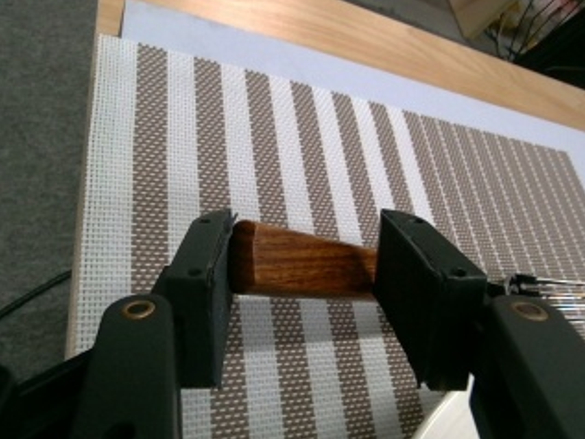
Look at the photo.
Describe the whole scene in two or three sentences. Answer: A black two-fingered gripper is holding a reddish-brown wooden piece above a brown and white striped woven mat. The mat lies on a light wood table with a pale sheet beneath it, and shiny metal prongs and the edge of a white round object show at the lower right. Grey carpet is visible on the left, and some cables are at the top right.
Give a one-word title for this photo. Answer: Grasp
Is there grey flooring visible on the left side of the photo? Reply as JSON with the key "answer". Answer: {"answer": "yes"}
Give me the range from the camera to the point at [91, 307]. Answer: About 0.112 m
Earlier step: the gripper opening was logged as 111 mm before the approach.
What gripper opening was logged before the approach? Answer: 111 mm
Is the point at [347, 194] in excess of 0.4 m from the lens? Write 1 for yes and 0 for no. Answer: 0
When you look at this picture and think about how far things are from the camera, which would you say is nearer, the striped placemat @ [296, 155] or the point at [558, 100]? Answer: The striped placemat @ [296, 155]
